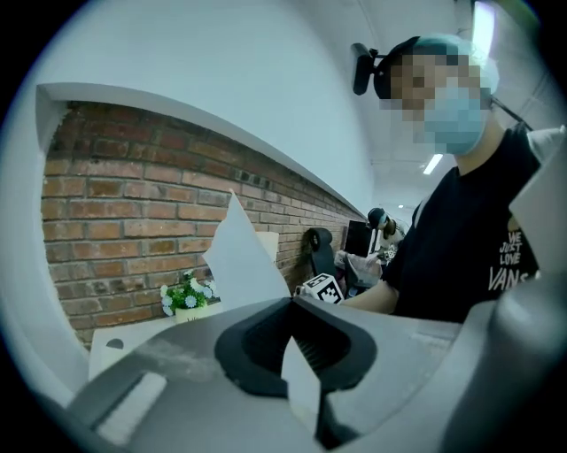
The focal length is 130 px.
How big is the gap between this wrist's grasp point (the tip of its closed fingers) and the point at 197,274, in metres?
0.499

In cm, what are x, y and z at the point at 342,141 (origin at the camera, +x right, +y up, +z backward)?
(47.9, 76.8, -99.6)

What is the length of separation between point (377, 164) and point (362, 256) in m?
2.572

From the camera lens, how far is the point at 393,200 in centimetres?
343.7

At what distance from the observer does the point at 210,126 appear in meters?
0.325

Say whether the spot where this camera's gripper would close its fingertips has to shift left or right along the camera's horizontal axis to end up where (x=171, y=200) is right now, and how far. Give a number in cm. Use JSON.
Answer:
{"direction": "left", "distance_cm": 37.9}

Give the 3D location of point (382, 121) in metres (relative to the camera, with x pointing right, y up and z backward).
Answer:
(1.538, 1.748, -1.547)

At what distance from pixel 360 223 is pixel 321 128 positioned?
4.586 feet

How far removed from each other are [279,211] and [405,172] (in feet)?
12.763

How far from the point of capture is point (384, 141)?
201.3cm

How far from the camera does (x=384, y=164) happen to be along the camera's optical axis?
267.0 cm

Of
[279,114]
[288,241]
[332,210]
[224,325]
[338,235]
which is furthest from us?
[338,235]

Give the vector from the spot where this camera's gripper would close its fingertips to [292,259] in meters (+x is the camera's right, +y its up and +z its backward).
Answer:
(0.031, -0.166, -0.830)

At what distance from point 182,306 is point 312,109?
1.055 meters

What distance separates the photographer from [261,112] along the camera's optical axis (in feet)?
1.226

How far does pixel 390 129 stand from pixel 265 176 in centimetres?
258.8

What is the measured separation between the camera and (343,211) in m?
1.733

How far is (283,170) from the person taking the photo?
0.721 meters

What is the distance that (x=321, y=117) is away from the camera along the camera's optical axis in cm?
66.3

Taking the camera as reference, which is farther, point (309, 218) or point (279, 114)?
point (309, 218)

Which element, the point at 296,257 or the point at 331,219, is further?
the point at 331,219

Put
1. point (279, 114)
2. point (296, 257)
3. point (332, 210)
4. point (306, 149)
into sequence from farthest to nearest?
point (332, 210), point (296, 257), point (306, 149), point (279, 114)

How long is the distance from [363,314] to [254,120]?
1.738ft

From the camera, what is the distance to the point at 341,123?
3.042 feet

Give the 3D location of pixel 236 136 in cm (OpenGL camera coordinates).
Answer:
(-17.9, 32.4, -39.7)

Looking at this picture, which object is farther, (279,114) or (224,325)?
(279,114)

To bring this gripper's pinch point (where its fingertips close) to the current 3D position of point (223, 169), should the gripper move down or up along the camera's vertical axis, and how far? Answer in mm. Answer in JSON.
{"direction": "up", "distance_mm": 285}
